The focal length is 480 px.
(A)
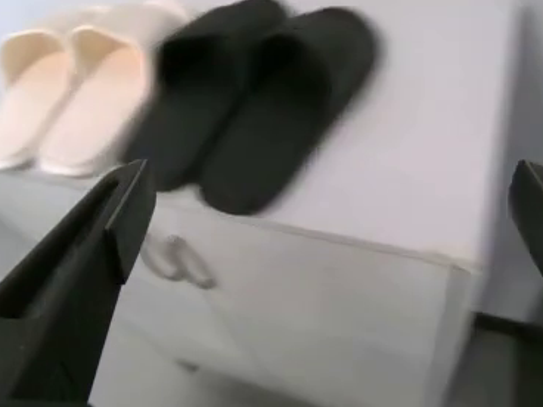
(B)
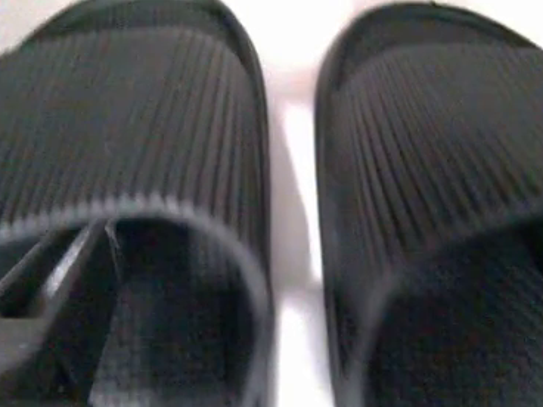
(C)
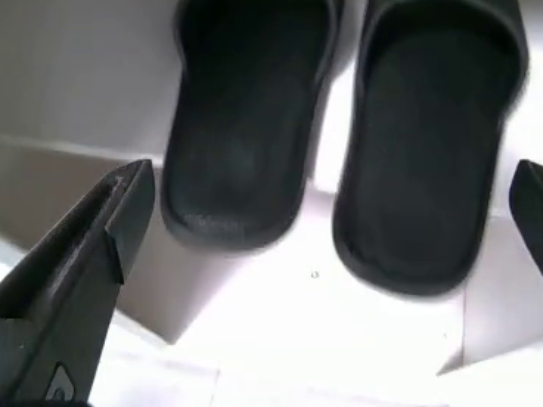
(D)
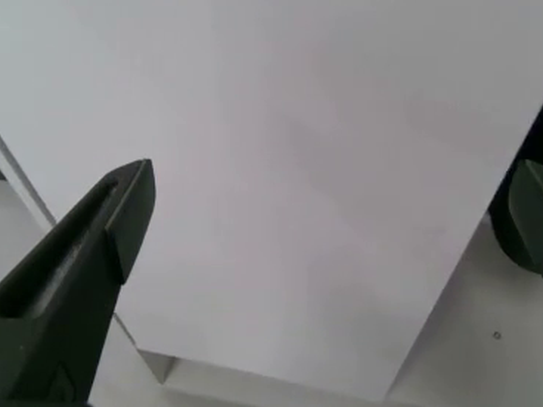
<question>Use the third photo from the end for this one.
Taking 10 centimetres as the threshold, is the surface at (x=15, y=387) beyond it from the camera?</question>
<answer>Nope.</answer>
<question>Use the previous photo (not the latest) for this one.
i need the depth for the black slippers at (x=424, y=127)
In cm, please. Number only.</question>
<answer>20.8</answer>
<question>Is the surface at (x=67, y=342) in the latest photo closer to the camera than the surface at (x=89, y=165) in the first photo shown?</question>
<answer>Yep.</answer>
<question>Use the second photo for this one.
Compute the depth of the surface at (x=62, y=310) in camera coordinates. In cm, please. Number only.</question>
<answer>8.1</answer>
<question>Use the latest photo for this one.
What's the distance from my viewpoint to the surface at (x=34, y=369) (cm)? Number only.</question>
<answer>7.1</answer>
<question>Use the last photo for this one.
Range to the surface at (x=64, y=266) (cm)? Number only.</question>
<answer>8.9</answer>
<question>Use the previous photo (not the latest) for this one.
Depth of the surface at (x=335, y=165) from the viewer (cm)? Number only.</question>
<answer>23.2</answer>
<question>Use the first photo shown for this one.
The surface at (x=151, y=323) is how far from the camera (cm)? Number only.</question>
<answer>73.9</answer>
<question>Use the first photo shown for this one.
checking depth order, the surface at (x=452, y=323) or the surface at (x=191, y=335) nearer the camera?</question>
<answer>surface at (x=452, y=323)</answer>
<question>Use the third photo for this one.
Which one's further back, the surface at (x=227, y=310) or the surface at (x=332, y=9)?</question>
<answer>surface at (x=227, y=310)</answer>
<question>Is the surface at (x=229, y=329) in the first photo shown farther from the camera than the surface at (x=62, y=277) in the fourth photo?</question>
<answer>Yep.</answer>
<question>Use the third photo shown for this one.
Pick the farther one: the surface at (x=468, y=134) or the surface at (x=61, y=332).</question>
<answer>surface at (x=468, y=134)</answer>
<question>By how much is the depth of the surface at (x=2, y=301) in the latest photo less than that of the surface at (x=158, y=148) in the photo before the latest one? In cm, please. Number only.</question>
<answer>17.1</answer>
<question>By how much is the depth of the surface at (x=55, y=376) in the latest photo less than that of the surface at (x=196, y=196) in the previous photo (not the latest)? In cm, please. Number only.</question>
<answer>14.0</answer>
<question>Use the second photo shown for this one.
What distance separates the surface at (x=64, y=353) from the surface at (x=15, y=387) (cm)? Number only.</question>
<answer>1.5</answer>
